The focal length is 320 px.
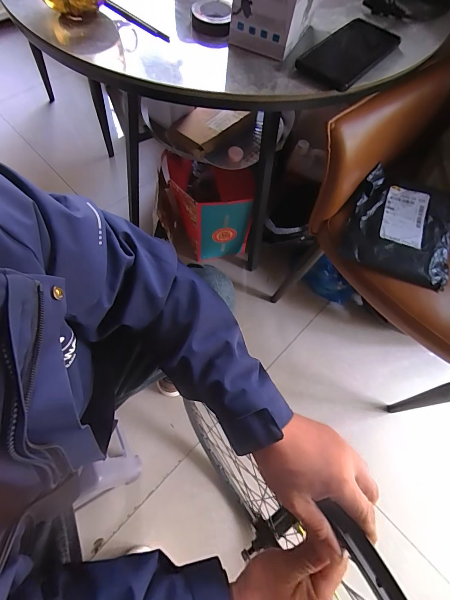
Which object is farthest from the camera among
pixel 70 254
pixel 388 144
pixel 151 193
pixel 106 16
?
pixel 151 193

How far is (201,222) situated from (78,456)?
2.217 feet

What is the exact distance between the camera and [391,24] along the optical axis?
0.447 metres

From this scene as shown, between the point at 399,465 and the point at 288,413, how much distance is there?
2.424 feet

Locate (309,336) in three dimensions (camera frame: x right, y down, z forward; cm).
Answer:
(25.3, 10.6, 99.5)

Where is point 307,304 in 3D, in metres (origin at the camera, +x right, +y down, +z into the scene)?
(0.257, 0.009, 1.022)

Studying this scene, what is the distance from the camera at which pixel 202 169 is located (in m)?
0.913

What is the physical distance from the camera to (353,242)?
600 mm

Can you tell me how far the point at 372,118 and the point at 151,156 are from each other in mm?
771

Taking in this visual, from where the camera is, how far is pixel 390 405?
0.928 metres

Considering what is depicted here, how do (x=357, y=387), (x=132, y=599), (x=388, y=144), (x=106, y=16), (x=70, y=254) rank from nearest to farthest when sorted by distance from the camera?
(x=70, y=254), (x=132, y=599), (x=106, y=16), (x=388, y=144), (x=357, y=387)

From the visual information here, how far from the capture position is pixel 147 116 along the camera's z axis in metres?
0.719

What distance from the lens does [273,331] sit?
38.47 inches

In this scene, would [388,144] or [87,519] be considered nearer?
[388,144]

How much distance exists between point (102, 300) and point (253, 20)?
37.6 cm

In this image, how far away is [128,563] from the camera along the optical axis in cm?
40.3

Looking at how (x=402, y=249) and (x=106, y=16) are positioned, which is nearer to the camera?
(x=106, y=16)

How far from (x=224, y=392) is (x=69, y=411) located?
0.164 meters

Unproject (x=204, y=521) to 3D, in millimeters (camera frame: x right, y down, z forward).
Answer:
(-49, 501, 789)

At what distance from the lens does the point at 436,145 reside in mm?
606

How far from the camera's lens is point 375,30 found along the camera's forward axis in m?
0.436

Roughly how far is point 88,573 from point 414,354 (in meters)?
0.925

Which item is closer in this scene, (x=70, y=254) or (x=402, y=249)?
(x=70, y=254)
